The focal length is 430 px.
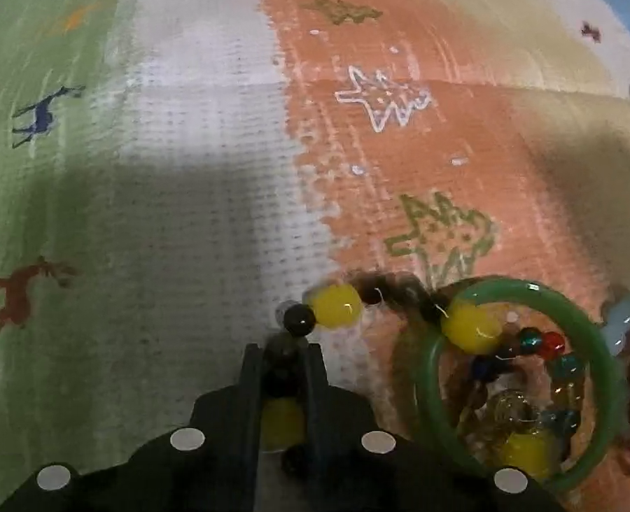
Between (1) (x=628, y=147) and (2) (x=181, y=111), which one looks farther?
(1) (x=628, y=147)

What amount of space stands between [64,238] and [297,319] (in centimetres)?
8.1

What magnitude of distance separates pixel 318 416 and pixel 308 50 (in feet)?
0.514

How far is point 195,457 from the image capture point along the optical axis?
0.073 metres

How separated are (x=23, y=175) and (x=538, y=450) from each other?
0.659 feet

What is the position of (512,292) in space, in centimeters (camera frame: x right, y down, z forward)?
(6.7, 1.2, 13.6)

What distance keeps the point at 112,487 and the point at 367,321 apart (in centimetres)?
8.4

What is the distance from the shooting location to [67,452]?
96mm

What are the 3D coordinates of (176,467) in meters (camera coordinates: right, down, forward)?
(-0.025, 0.039, 0.069)

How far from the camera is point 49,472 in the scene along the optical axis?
0.062 metres

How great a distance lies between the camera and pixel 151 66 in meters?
0.164

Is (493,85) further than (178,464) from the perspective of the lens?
Yes

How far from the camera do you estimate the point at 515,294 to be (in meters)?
0.136

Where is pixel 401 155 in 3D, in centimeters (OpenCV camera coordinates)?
(3.3, -3.8, 15.7)

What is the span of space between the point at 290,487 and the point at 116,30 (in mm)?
209

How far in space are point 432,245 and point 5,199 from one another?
0.155 metres

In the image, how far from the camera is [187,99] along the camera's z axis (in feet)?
0.515

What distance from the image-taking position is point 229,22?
0.184m

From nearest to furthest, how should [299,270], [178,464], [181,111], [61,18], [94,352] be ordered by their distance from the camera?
[178,464]
[94,352]
[299,270]
[181,111]
[61,18]

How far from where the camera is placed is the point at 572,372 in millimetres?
123

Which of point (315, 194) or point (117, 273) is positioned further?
point (315, 194)

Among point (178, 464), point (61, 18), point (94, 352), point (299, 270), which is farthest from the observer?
point (61, 18)

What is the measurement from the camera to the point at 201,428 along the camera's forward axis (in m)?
0.085
